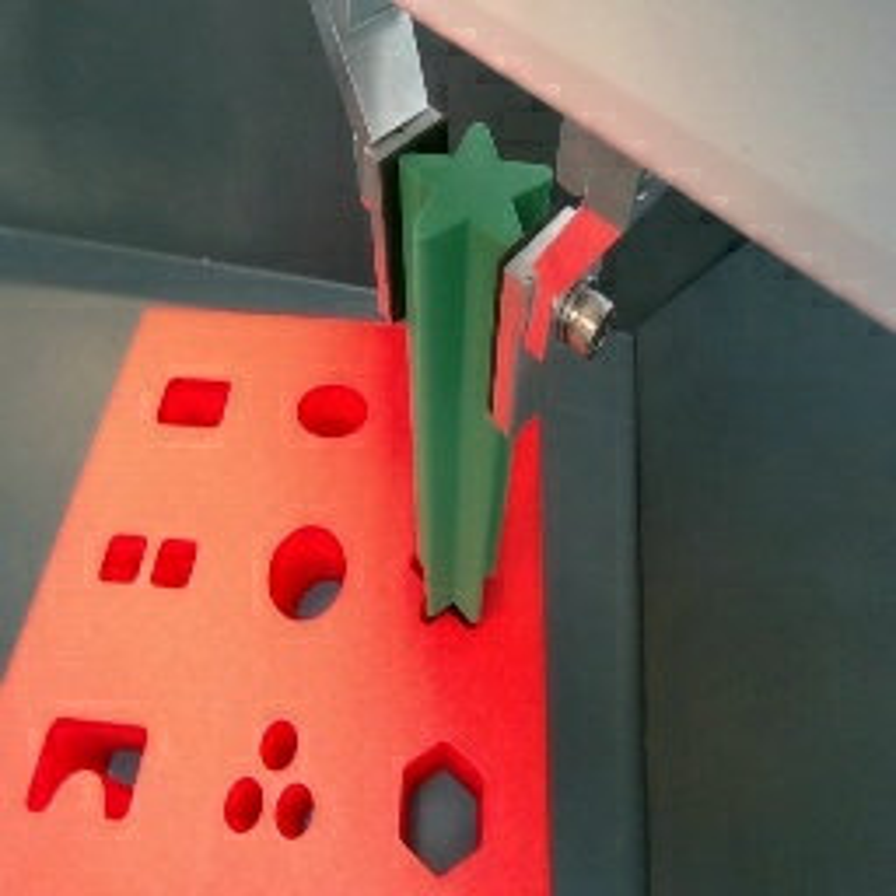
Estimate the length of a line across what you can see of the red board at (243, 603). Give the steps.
Physical size ≈ 22.6 cm
Edges: (36, 603), (540, 603)
Size in the image = 540 - 36 = 504 px
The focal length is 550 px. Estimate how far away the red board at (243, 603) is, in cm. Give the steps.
Depth = focal length · physical size / size in the image = 550 · 22.6 / 504 = 24.7 cm
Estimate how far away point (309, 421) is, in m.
0.301
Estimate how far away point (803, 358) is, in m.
0.268
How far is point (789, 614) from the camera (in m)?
0.233
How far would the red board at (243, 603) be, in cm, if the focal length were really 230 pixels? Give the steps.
Depth = focal length · physical size / size in the image = 230 · 22.6 / 504 = 10.3 cm
